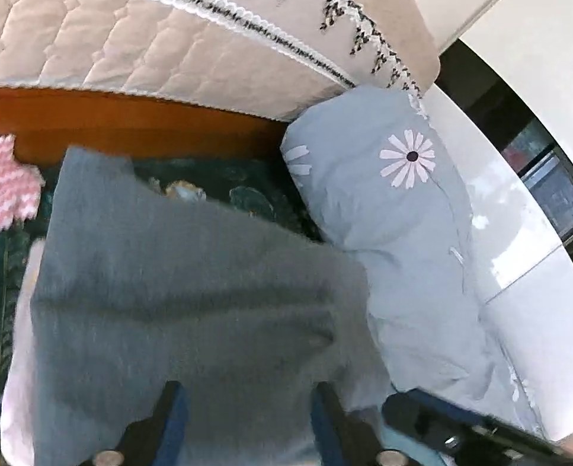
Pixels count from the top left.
How much more distant from the viewpoint is the white wardrobe seen at (544, 223) than the grey garment seen at (189, 306)?
A: 80.8 cm
B: 130.1 cm
Answer:
B: 130.1 cm
Distance, the spot at (167, 125) to the white wardrobe seen at (544, 223)?
A: 110.8 cm
B: 175.0 cm
C: 70.2 cm
Answer:
B: 175.0 cm
What distance separates the spot at (116, 295) from the camera?
A: 16.9 cm
B: 11.6 cm
Answer:
A: 16.9 cm
